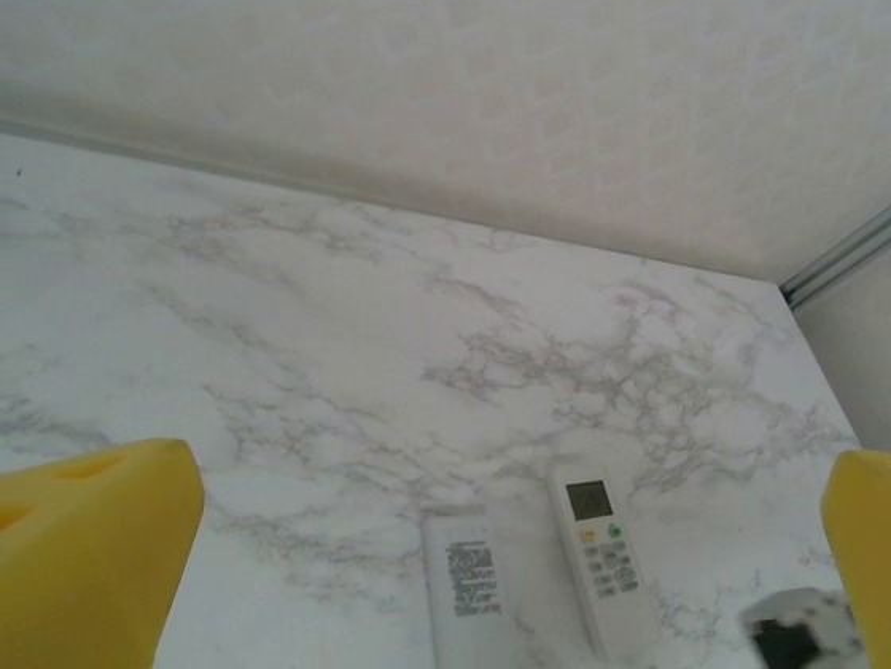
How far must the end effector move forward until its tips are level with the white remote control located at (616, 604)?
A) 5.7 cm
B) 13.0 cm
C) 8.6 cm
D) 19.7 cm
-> D
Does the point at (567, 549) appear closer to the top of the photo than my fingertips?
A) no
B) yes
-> A
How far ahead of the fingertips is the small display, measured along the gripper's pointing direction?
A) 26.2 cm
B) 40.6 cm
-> A
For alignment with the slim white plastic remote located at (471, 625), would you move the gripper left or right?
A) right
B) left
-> B
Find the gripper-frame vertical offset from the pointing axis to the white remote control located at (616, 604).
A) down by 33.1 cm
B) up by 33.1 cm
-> A
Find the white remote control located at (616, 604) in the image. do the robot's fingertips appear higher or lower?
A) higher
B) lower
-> A
